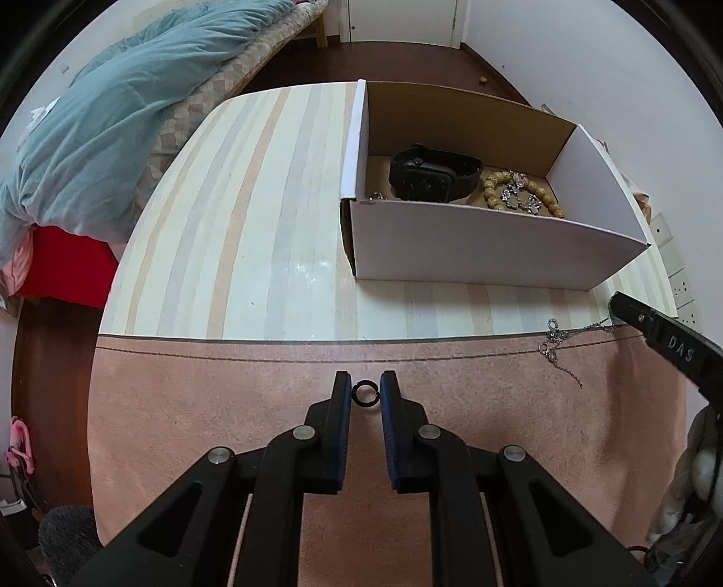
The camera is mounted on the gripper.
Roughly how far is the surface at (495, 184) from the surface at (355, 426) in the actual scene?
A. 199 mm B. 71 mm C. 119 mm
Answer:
A
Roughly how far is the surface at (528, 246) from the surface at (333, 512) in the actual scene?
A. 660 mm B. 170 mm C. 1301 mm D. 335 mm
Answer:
B
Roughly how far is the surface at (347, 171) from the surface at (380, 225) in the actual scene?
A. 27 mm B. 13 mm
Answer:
A
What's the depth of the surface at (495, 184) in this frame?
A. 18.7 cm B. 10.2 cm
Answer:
A
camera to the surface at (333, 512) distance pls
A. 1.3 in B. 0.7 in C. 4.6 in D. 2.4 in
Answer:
C
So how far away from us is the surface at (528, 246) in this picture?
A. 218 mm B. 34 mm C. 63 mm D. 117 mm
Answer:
D
